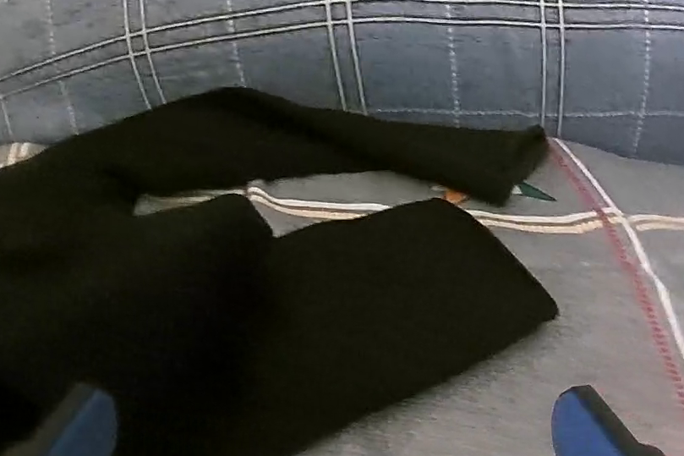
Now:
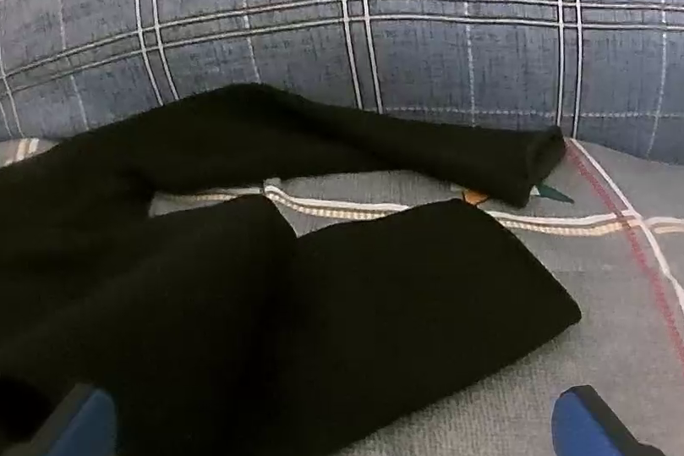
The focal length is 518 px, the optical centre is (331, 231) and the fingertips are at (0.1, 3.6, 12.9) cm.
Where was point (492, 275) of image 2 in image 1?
[469, 272]
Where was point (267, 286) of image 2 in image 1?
[245, 284]
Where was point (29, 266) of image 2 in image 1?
[16, 267]
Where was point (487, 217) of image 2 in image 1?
[466, 215]
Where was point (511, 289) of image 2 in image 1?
[487, 286]
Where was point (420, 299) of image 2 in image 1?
[396, 295]
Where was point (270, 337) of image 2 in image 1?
[247, 332]
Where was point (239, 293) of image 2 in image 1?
[215, 289]
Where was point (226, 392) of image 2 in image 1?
[202, 385]
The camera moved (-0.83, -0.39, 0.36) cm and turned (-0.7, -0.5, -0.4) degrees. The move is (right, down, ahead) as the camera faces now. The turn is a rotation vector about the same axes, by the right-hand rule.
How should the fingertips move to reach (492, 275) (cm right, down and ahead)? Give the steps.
Match in image 1: (469, 272)
Lens distortion: too large to triangulate
Estimated depth ≈ 22.6 cm
Right of the camera ≈ 7.3 cm
Down from the camera ≈ 2.0 cm
From the fingertips = (right, down, depth) − fingertips = (7.3, 2.0, 22.6) − (0.1, 3.6, 12.9) = (7.2, -1.6, 9.7) cm
Between the fingers? no
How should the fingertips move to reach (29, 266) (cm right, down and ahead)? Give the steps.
Match in image 1: (16, 267)
Lens distortion: too large to triangulate
Estimated depth ≈ 24.6 cm
Right of the camera ≈ -16.4 cm
Down from the camera ≈ 1.9 cm
From the fingertips = (right, down, depth) − fingertips = (-16.4, 1.9, 24.6) − (0.1, 3.6, 12.9) = (-16.5, -1.7, 11.7) cm
Between the fingers? no
